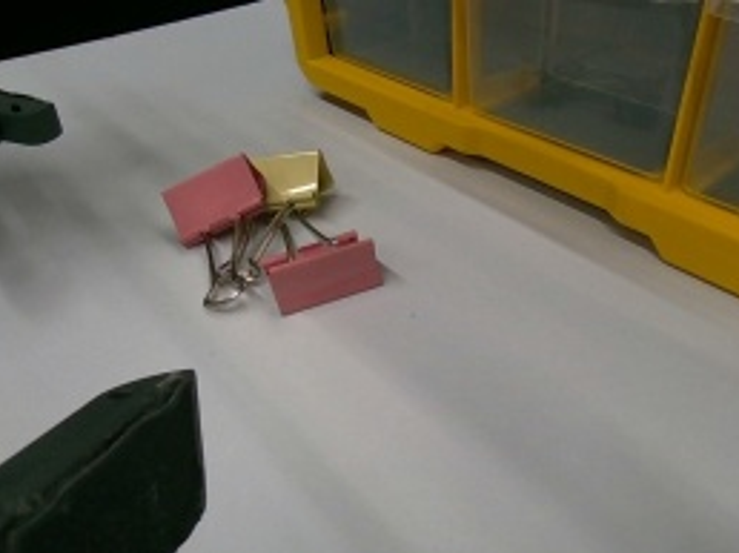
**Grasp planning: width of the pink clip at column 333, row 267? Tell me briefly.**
The pink clip at column 333, row 267: about 2.2 cm.

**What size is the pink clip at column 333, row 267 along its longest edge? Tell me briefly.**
Approximately 4.0 cm.

